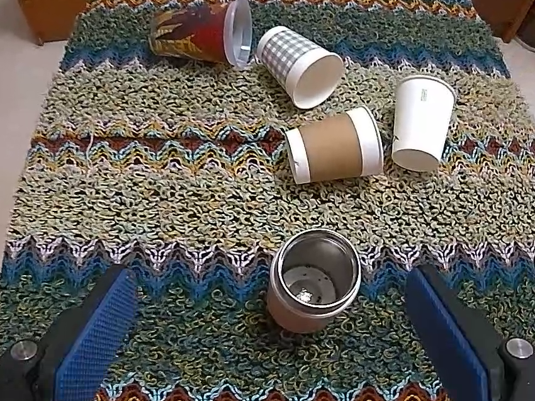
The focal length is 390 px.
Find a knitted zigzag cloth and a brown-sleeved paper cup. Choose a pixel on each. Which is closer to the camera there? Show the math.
Knitted zigzag cloth: pixel (155, 166), depth ≈ 40.3 cm
Brown-sleeved paper cup: pixel (340, 146), depth ≈ 35.4 cm
Depths: 35.4 < 40.3
Closer to the camera: brown-sleeved paper cup
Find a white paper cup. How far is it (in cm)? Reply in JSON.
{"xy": [424, 101], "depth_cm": 37.9}
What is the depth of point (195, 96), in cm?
45.0
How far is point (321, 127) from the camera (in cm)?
36.3
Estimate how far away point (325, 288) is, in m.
0.338
